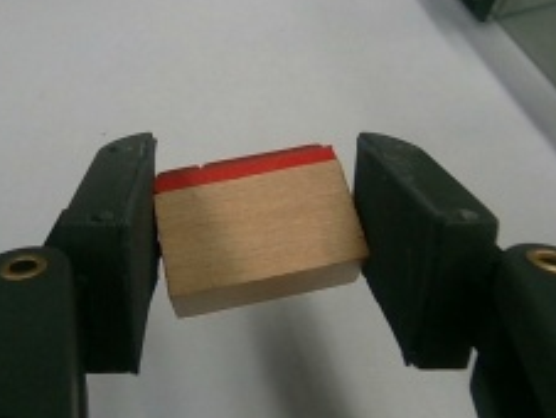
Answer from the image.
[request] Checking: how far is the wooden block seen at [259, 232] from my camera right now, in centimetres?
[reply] 8.8 centimetres
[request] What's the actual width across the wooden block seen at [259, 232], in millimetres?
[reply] 32 millimetres
